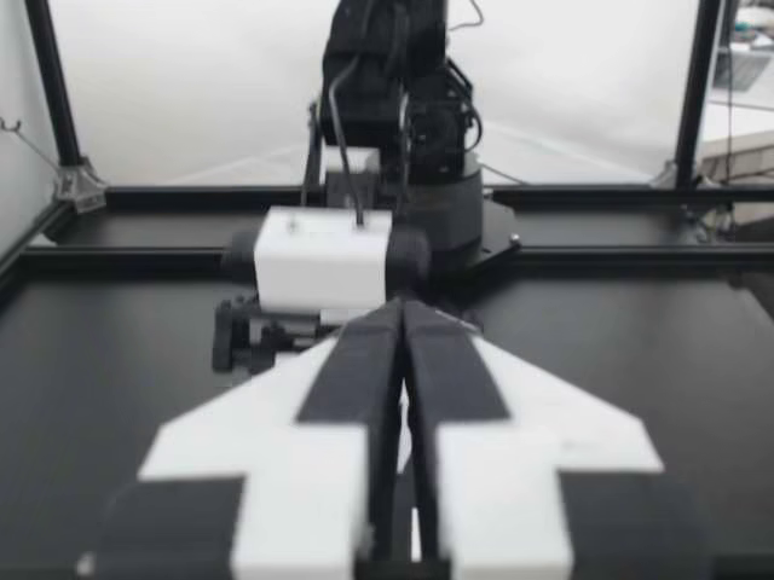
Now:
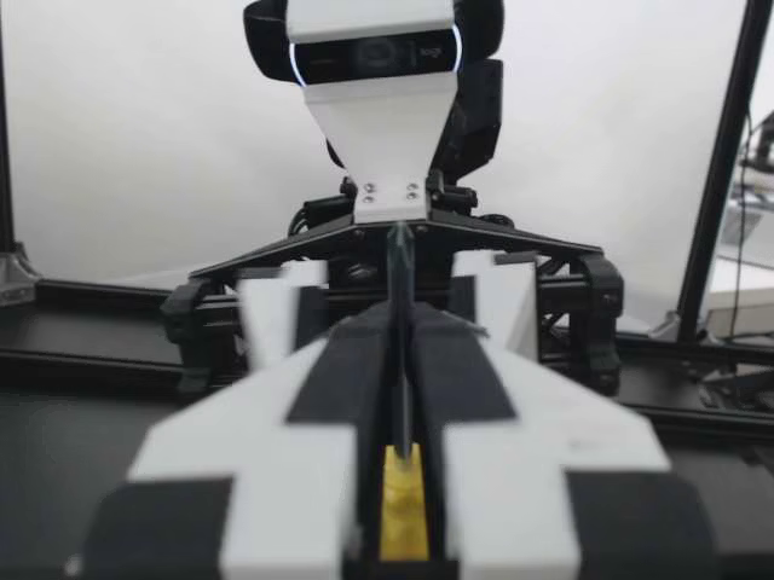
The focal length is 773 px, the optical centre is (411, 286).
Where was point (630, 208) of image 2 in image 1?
[626, 68]
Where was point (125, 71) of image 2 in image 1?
out of view
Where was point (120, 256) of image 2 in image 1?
[171, 159]
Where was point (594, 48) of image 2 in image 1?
out of view
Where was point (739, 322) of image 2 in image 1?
[734, 165]
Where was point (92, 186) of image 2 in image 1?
[138, 98]
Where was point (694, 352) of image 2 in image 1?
[691, 196]
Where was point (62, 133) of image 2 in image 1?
[105, 53]
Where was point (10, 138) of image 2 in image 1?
[61, 62]
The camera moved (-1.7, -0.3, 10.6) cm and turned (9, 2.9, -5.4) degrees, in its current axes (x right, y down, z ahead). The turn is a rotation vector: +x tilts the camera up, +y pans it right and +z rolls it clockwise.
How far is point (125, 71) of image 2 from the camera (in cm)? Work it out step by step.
Same point in image 1: out of view, so can't triangulate
Depth ≈ 80.1 cm
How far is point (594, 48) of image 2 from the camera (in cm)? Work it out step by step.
Same point in image 1: out of view, so can't triangulate
Depth ≈ 78.5 cm
